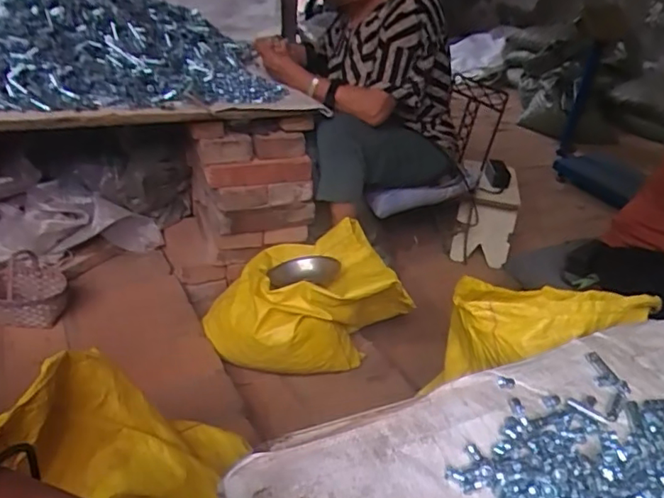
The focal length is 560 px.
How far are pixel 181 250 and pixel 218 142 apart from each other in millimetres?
393

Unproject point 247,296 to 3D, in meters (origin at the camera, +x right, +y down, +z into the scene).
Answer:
(-0.185, 0.103, 1.224)

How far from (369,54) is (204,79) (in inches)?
16.46

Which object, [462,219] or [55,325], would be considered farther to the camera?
[462,219]

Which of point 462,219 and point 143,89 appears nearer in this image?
point 143,89

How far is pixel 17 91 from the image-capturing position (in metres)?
1.122

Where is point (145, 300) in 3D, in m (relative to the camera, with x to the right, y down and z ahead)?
(-0.480, 0.132, 1.439)

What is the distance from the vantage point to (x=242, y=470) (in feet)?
1.401

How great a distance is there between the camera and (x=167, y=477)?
1.995 feet

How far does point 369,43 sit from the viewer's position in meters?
1.387

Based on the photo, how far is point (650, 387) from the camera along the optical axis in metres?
0.584

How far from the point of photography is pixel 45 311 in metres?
1.223

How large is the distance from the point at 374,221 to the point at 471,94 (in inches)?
20.62

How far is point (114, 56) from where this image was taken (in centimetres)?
127.2

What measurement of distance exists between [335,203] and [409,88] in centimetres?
34.4

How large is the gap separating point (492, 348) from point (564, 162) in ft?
7.206

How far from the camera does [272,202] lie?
1369 mm

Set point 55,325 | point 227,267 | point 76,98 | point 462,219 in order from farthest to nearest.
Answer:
point 462,219, point 227,267, point 55,325, point 76,98

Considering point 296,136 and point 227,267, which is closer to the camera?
point 296,136

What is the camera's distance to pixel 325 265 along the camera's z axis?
1.358m

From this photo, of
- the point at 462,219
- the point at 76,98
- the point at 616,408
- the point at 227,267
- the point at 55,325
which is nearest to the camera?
the point at 616,408

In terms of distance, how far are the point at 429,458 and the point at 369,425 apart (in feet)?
0.185

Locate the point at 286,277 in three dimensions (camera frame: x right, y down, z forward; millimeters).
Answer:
(-108, 69, 1348)
